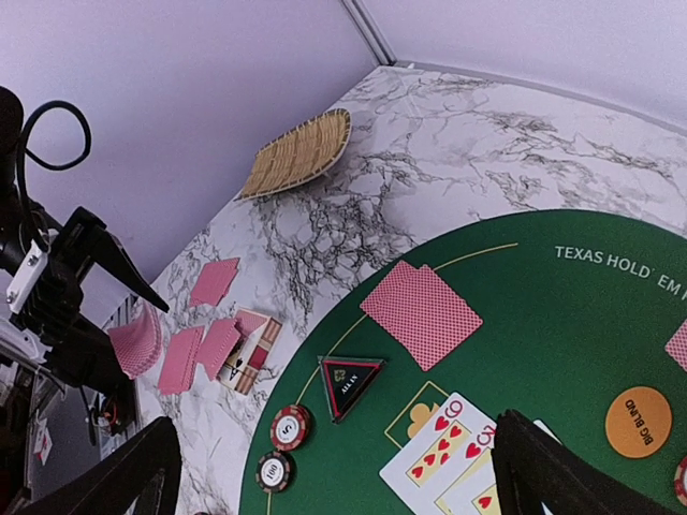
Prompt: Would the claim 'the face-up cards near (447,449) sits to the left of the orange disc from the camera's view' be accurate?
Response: yes

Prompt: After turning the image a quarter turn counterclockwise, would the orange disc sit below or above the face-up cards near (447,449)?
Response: above

